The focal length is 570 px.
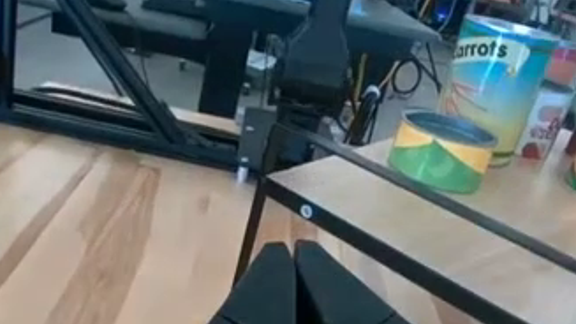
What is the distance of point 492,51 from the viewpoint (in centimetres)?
42.3

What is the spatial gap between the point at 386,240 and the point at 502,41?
0.646ft

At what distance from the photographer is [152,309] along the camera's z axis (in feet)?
1.40

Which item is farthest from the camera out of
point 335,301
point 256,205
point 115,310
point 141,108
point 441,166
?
point 141,108

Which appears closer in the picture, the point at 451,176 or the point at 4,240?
the point at 451,176

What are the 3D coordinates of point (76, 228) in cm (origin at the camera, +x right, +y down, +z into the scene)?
(-19.1, 6.0, 49.8)

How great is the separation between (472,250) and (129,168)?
1.389 feet

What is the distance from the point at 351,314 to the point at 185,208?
517 millimetres

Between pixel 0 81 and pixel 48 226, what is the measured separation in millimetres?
249

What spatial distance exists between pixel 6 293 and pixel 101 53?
34.2 cm

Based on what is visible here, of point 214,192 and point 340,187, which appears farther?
point 214,192

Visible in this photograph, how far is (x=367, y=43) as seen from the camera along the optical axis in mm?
1133

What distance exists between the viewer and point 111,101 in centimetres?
75.8

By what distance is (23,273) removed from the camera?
425 mm

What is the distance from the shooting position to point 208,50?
3.569ft

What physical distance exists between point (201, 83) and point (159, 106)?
46.8 centimetres

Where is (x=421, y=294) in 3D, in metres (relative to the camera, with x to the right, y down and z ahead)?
(0.120, 0.122, 0.534)

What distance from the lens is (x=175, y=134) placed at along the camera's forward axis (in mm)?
683

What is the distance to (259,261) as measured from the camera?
95mm

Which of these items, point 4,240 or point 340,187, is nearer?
point 340,187

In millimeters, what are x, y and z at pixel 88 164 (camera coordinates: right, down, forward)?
(-221, 3, 613)

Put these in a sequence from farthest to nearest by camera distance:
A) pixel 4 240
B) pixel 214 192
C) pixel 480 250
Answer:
1. pixel 214 192
2. pixel 4 240
3. pixel 480 250

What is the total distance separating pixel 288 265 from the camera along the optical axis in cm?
9.2
